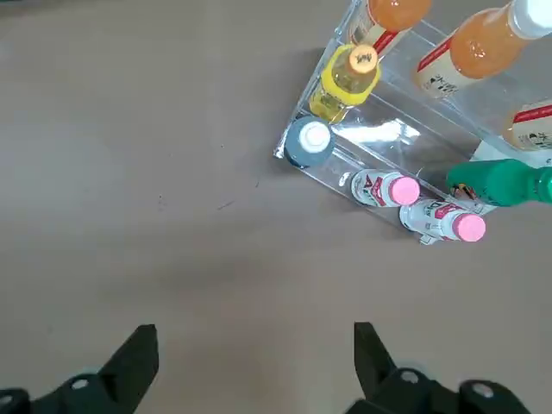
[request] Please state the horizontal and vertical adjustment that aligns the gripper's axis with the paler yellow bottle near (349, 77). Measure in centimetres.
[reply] Right: 8.4 cm, then up: 16.9 cm.
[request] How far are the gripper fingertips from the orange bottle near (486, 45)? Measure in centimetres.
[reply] About 32.5 cm.
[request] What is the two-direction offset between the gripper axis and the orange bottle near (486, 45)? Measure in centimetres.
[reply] Right: 20.1 cm, then up: 18.7 cm.
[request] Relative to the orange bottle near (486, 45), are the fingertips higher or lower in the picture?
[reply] Lower.
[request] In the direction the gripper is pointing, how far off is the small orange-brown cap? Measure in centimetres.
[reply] About 19.7 cm.
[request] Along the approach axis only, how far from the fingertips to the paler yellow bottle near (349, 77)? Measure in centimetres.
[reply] About 21.5 cm.
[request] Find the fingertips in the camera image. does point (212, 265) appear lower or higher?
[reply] Higher.
